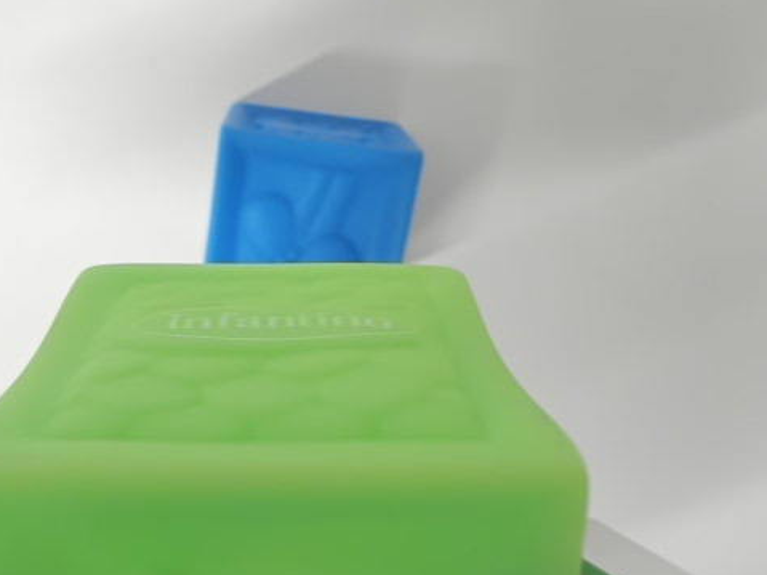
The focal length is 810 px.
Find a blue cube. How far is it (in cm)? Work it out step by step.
Pixel: (313, 184)
Opposite edges: (217, 181), (412, 204)
Apparent size = sqrt((412 - 217)**2 + (204 - 181)**2) = 196 px
Physical size ~ 5.2 cm
Distance from the camera = focal length * physical size / apparent size = 810 * 5.2 / 196 = 21.5 cm
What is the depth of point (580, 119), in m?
0.256
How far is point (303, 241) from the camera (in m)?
0.217
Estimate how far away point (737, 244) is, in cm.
26.8
